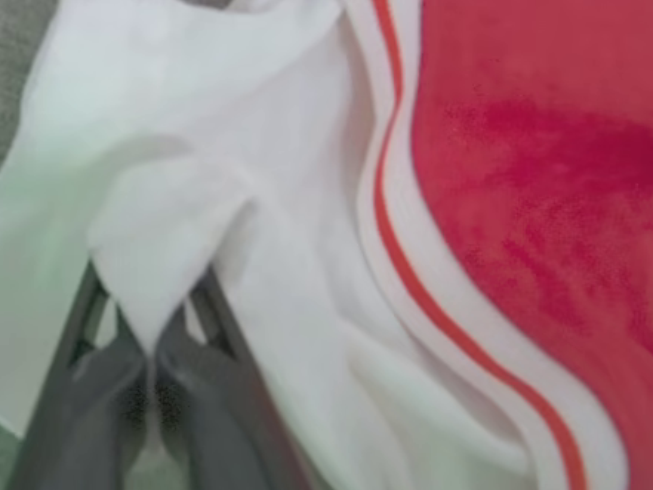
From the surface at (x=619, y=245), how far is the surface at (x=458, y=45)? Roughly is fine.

Roughly 5cm

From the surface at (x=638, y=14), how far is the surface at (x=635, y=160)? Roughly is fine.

Roughly 3cm

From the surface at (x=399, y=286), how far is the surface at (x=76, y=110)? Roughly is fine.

Roughly 6cm

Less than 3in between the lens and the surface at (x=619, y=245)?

No

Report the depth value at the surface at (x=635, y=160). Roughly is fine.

Roughly 16cm

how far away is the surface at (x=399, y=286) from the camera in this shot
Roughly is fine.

Roughly 13cm

